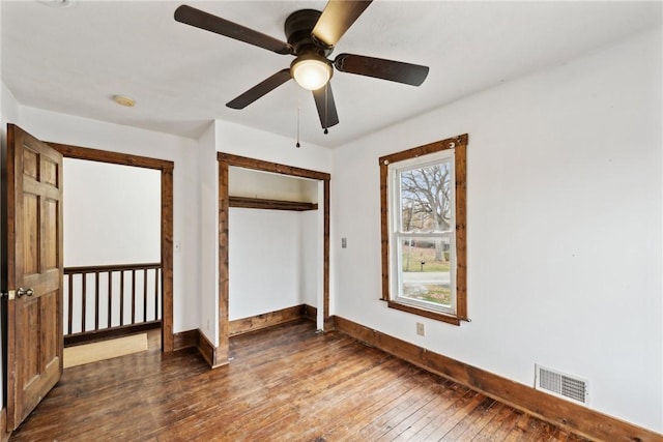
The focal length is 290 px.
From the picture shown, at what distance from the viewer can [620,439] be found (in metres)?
1.87

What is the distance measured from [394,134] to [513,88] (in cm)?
124

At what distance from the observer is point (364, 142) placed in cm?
373

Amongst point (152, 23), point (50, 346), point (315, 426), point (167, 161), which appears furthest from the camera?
point (167, 161)

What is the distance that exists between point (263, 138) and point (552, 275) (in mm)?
3130

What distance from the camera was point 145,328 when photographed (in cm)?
419

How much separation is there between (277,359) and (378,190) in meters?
2.26

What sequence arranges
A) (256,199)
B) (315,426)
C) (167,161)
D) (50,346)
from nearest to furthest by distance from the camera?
(315,426) < (50,346) < (167,161) < (256,199)

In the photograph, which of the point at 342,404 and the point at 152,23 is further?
the point at 342,404

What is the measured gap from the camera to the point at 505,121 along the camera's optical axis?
8.00ft

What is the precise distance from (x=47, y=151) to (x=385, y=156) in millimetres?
3261

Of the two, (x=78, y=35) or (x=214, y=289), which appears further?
(x=214, y=289)

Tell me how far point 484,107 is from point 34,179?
151 inches

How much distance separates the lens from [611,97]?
1.94m

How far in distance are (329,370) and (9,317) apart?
8.54ft

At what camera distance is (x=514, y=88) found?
238 centimetres

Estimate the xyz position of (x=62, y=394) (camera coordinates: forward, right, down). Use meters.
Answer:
(2.54, -2.35, 1.52)

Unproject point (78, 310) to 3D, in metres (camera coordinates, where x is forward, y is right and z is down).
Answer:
(4.21, -3.67, 1.29)

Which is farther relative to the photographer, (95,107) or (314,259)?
(314,259)

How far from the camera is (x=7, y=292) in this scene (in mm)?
2117

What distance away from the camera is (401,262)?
11.0 feet

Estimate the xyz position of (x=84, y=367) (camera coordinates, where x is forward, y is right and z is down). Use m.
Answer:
(3.04, -2.59, 1.54)

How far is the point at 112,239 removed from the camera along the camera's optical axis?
4.53 m
